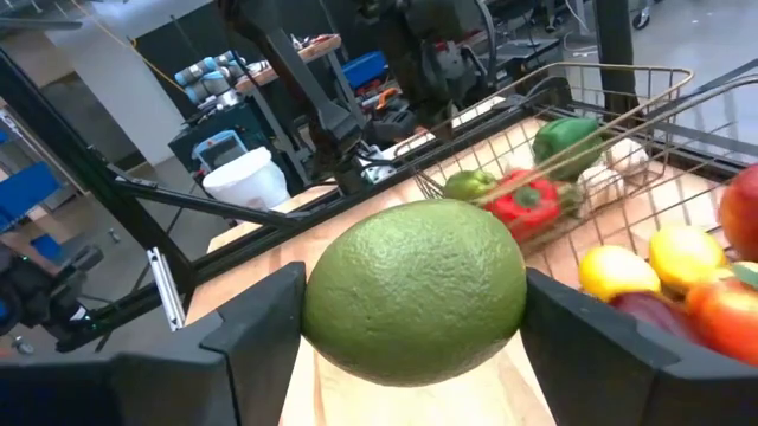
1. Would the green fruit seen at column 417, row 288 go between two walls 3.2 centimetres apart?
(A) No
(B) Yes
A
